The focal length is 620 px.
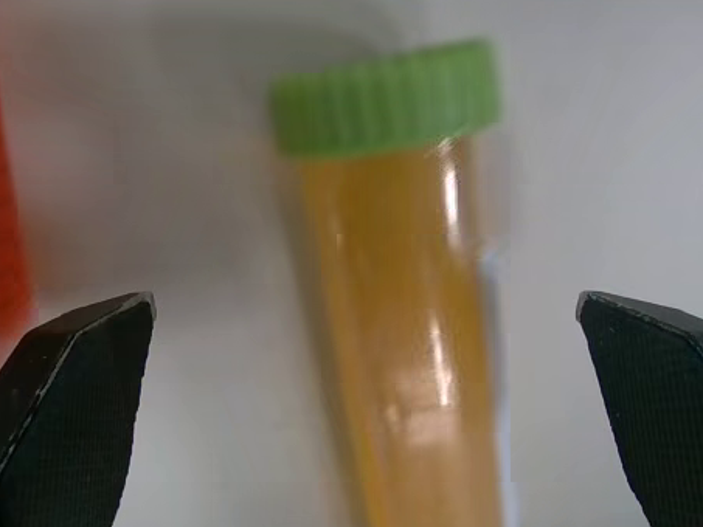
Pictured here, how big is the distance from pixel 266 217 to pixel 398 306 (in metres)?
0.030

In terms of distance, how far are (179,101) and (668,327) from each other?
83 mm

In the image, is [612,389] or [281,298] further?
[281,298]

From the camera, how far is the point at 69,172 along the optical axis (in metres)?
0.104

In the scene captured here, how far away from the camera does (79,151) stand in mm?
104

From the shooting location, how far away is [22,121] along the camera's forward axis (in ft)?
0.330

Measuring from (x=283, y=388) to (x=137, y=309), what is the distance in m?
0.041

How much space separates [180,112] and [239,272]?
0.031m

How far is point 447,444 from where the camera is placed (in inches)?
4.44

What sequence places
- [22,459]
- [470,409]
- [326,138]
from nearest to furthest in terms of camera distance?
[22,459]
[326,138]
[470,409]

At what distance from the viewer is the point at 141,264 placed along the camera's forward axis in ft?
0.361

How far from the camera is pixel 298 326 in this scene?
4.70 inches

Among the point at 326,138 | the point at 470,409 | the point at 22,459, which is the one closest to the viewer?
the point at 22,459

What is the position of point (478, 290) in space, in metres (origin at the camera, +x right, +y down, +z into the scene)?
(0.024, 0.005, 0.117)

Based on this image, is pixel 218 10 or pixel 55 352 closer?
pixel 55 352

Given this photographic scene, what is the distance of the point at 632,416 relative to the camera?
0.088 m

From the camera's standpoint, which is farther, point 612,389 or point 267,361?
point 267,361

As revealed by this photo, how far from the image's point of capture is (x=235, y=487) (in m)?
0.124

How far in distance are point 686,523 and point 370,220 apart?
5.9cm

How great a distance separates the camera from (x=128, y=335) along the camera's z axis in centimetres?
8.7

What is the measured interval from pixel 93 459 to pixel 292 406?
0.180 feet

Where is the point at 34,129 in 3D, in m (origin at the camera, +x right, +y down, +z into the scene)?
(-0.055, -0.023, 0.101)

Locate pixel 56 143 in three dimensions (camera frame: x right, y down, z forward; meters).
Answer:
(-0.051, -0.021, 0.103)
